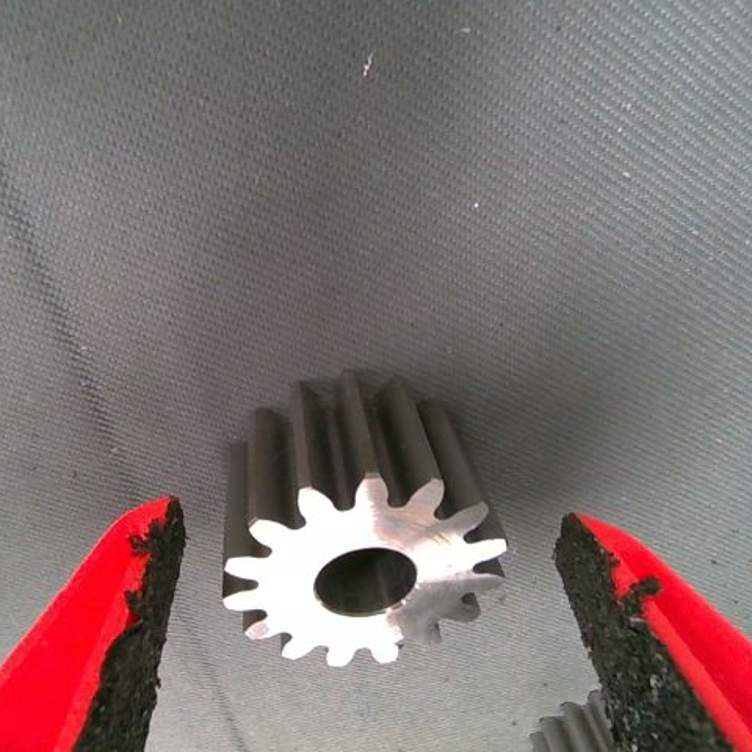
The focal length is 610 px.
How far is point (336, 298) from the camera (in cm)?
8.8
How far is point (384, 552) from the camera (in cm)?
9.1
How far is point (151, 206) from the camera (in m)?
0.08
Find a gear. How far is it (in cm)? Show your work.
Pixel: (365, 536)
Edge pixels: (224, 580), (469, 464)
Size in the image = sqrt((469 - 224)^2 + (580 - 464)^2) = 271 px
Actual size ≈ 3.9 cm
Distance from the camera = focal length * actual size / size in the image = 610 * 3.9 / 271 = 8.8 cm
